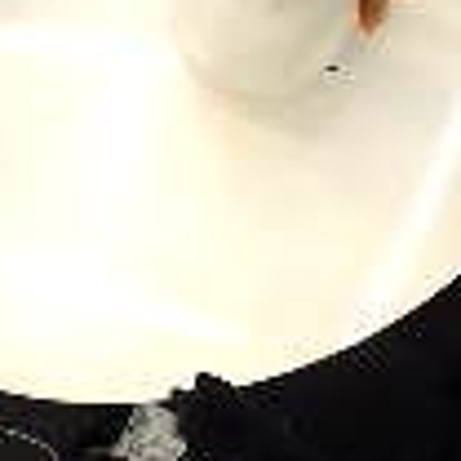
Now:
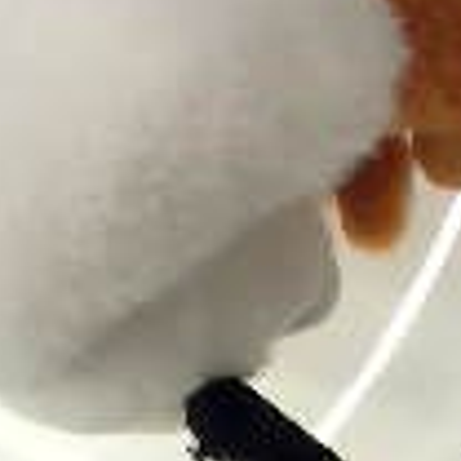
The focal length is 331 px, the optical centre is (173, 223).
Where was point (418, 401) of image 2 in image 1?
[421, 164]
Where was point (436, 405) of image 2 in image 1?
[435, 170]
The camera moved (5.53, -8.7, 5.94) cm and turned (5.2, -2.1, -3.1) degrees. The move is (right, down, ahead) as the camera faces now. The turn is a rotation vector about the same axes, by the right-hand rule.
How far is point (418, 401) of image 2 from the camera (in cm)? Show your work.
In image 1: (421, 164)
Lens distortion: too large to triangulate
Depth by eye ≈ 10.9 cm
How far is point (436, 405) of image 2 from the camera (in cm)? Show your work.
In image 1: (435, 170)
Lens distortion: too large to triangulate
Depth by eye ≈ 10.7 cm
